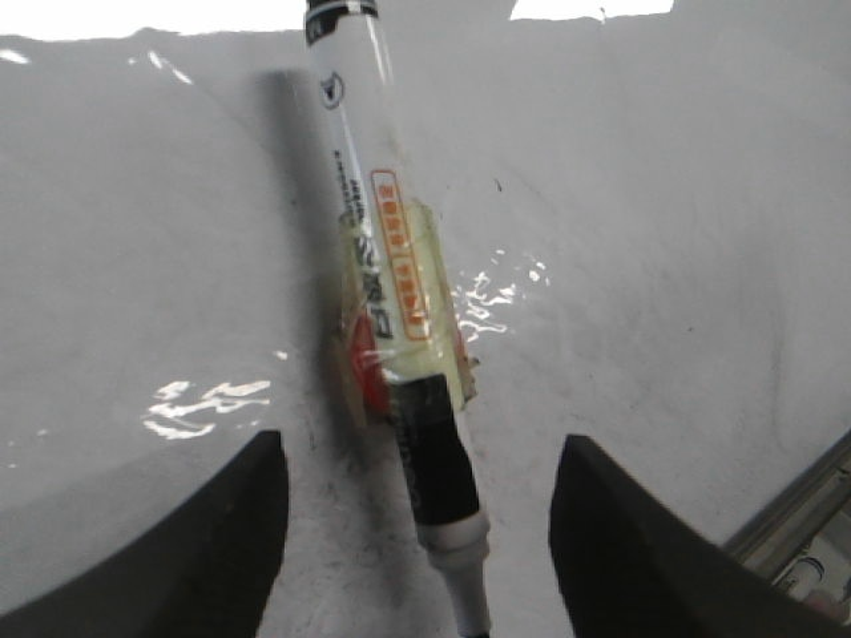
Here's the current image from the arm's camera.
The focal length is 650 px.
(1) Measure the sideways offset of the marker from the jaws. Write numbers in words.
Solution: Left four millimetres
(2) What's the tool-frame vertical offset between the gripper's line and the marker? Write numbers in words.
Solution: Up nineteen millimetres
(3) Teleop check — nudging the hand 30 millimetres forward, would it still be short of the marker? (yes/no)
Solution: No
